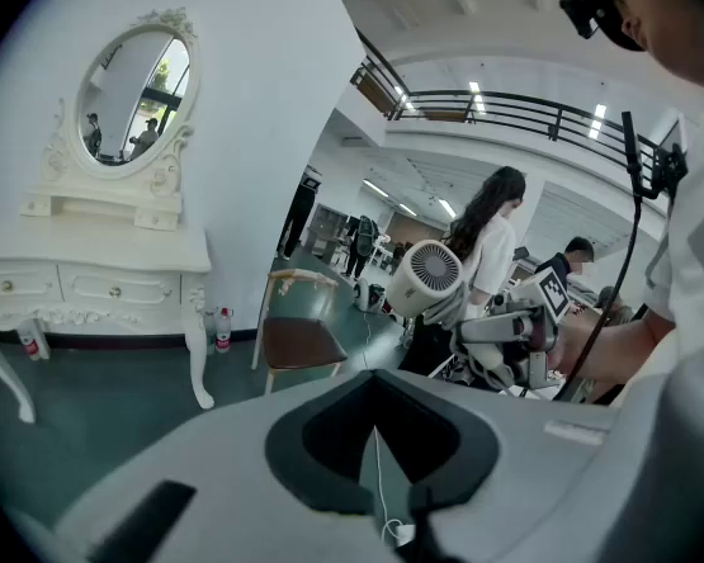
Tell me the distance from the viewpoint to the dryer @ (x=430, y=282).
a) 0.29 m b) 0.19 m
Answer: b)
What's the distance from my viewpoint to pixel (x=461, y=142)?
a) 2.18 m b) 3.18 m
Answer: a)
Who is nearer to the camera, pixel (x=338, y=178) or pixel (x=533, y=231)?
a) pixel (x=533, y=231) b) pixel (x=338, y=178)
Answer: a)
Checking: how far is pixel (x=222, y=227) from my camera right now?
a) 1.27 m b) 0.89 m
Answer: b)
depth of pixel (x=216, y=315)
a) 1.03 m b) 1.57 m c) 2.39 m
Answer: a)
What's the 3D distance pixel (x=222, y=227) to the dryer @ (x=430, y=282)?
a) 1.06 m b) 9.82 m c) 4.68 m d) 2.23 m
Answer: a)
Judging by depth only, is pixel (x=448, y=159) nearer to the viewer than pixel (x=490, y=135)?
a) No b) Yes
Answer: a)
